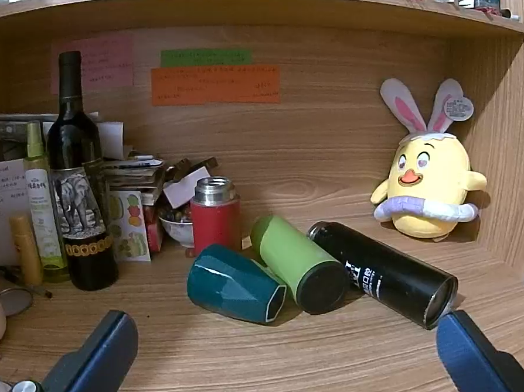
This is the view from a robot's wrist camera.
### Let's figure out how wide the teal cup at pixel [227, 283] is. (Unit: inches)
approximately 2.5 inches

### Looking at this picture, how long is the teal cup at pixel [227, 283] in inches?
approximately 3.9 inches

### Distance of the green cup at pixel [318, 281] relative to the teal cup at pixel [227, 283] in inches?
approximately 3.7 inches

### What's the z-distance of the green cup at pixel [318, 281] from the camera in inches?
approximately 14.5 inches

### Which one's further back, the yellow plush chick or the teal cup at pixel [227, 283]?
the yellow plush chick

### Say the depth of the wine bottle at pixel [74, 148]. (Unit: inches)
approximately 13.7 inches

